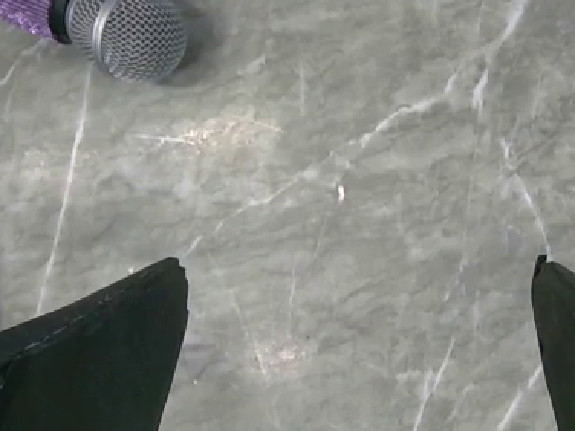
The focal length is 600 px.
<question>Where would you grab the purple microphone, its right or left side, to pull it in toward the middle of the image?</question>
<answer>right</answer>
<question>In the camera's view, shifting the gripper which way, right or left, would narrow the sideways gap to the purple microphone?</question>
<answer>left</answer>
